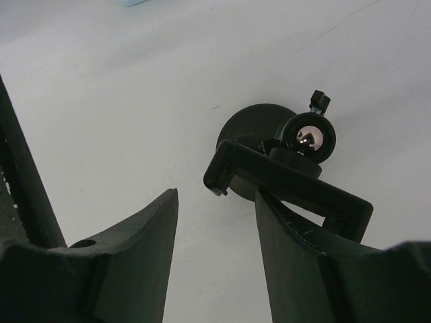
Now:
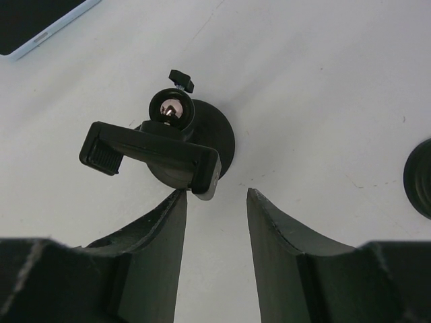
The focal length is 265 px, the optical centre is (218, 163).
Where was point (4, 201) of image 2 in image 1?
[73, 139]
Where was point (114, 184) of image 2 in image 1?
[178, 161]
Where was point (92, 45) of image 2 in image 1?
[206, 14]
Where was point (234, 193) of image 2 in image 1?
hidden
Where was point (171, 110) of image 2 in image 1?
[309, 138]
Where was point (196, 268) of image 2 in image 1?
[226, 274]
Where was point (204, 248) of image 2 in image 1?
[241, 258]
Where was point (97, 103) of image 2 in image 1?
[190, 75]
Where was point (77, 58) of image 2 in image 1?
[187, 22]
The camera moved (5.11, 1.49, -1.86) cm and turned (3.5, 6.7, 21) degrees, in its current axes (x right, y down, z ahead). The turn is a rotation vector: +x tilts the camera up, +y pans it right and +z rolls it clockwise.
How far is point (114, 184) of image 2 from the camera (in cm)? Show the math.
Match in image 1: (178, 161)
Lens distortion: small
Without the rotation = (178, 161) rotated by (-3.5, -6.7, -21) degrees = (151, 198)
Disparity in x = 151 − 114 = 37 px
Pixels from centre = 151 − 218 = -67 px
Depth = (focal length × move right − pixels from centre × move ahead) ÷ disparity = (265 × 5.11 − (-67) × (-1.86)) ÷ 37 = (1354.15 − 124.62) ÷ 37 = 1229.53 ÷ 37 = 33.2 cm
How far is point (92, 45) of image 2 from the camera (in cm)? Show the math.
Match in image 1: (206, 14)
Lens distortion: small
Without the rotation = (206, 14) rotated by (-3.5, -6.7, -21) degrees = (127, 51)
Disparity in x = 127 − 92 = 35 px
Pixels from centre = 127 − 218 = -91 px
Depth = (focal length × move right − pixels from centre × move ahead) ÷ disparity = (265 × 5.11 − (-91) × (-1.86)) ÷ 35 = (1354.15 − 169.26) ÷ 35 = 1184.89 ÷ 35 = 33.9 cm
